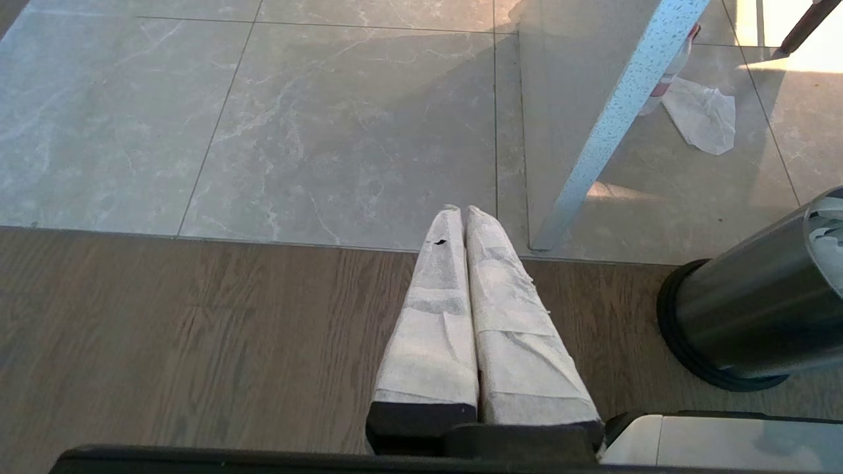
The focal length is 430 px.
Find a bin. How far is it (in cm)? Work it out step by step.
Pixel: (751, 303)
Endpoints: (742, 243), (808, 368)
Span in pixels = √((808 − 742)² + (368 − 243)²) = 141 px
True span ≈ 18.5 cm
Distance from the camera = focal length × true span ÷ span in pixels = 430 × 18.5 ÷ 141 = 56.4 cm
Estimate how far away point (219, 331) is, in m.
0.730
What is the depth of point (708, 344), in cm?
67.5
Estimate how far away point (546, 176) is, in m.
0.716
